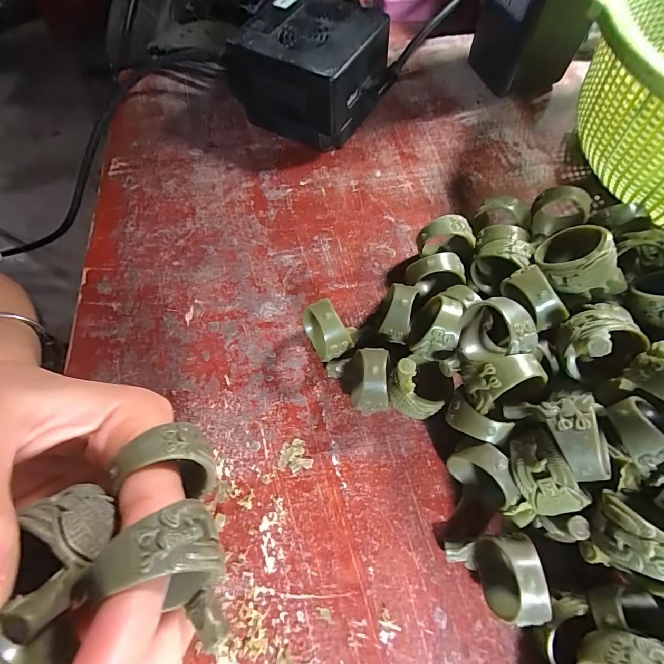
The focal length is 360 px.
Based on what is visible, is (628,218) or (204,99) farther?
(204,99)

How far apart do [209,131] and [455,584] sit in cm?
29.6

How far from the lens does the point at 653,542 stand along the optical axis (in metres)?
0.107

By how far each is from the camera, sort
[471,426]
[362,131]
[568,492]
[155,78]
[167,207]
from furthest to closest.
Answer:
[155,78], [362,131], [167,207], [471,426], [568,492]

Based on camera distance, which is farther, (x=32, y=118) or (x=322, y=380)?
(x=32, y=118)

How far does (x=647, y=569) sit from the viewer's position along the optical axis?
0.108 meters

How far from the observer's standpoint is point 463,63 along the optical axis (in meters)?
0.281

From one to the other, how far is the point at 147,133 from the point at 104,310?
14.2cm

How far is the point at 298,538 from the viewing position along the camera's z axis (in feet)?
0.486

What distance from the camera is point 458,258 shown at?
0.175 metres

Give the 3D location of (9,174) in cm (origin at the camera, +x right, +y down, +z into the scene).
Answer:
(-147.3, -71.7, 161.6)

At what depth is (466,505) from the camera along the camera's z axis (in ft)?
0.490

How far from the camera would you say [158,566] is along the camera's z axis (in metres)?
0.077

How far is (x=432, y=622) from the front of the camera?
0.447 feet

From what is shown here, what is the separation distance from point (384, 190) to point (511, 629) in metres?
0.223

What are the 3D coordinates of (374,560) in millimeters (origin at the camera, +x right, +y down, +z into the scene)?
(17, 92, 145)

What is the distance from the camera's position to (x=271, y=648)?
0.437ft

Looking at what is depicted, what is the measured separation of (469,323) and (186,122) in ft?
0.786

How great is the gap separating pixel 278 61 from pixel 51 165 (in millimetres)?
1945

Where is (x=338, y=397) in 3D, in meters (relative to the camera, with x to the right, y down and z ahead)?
(0.003, 0.031, 0.172)

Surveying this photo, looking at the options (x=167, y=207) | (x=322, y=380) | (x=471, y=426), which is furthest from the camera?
(x=167, y=207)

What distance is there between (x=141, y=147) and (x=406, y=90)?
0.633 ft

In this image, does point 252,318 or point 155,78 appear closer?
point 252,318
